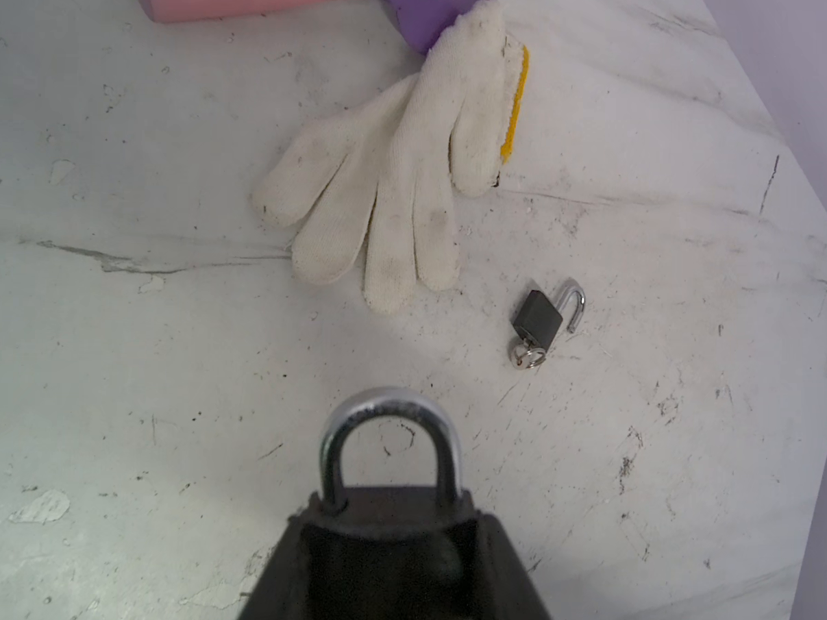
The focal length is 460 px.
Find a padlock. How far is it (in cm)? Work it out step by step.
Position in the image: (391, 539)
Edge pixels: (307, 521), (475, 521)
Span in the image = 475 − 307 = 168 px
Real span ≈ 3.2 cm
Distance from the camera = focal length × real span / span in the image = 460 × 3.2 / 168 = 8.8 cm
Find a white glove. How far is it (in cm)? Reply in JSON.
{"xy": [368, 162], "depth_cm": 24.5}
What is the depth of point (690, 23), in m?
0.408
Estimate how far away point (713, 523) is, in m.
0.430
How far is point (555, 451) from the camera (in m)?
0.330
